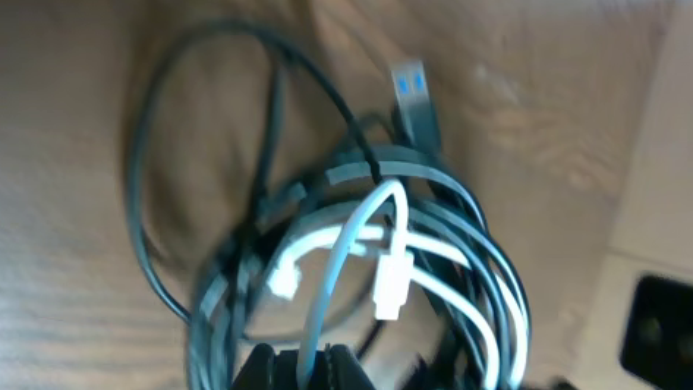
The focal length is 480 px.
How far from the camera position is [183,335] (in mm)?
228

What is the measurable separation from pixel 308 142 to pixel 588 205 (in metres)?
0.545

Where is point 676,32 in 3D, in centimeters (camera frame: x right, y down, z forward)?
(50.7, -25.0, 78.4)

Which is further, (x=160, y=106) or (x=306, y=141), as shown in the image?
(x=306, y=141)

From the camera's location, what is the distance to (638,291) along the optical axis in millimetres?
195

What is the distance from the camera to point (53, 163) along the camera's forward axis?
17.0 centimetres

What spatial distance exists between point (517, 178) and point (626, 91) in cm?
33.4

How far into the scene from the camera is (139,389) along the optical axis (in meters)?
0.215

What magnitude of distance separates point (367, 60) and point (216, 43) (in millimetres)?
106

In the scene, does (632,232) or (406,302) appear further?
(632,232)

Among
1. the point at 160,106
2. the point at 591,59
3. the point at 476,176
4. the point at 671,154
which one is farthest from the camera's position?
the point at 671,154

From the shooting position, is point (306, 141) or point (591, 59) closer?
point (306, 141)

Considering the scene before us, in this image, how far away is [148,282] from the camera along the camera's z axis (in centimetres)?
20.8

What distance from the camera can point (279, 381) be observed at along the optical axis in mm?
76

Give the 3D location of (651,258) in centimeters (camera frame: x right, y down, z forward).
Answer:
(46.9, 10.0, 77.3)

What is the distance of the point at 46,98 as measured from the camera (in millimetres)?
164

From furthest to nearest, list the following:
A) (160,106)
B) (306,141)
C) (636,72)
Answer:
(636,72) → (306,141) → (160,106)

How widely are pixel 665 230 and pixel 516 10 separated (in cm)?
53.2

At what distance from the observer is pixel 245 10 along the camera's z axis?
8.71 inches

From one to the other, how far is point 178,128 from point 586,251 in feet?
2.214

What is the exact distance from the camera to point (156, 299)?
0.700ft

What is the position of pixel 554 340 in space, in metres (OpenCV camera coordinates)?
(0.292, 0.207, 0.693)

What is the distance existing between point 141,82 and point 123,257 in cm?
7.5
